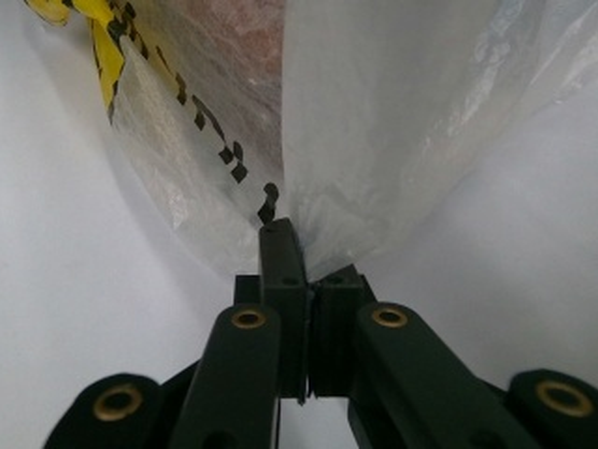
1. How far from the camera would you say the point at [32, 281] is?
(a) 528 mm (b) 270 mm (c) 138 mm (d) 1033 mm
(c)
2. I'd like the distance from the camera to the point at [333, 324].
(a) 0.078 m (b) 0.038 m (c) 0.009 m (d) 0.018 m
(a)
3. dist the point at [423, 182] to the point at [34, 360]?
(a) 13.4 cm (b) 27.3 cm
(a)
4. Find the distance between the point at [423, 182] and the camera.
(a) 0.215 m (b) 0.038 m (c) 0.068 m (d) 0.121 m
(d)
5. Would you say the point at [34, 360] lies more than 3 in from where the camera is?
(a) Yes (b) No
(a)
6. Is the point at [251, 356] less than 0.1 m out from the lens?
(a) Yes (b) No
(a)
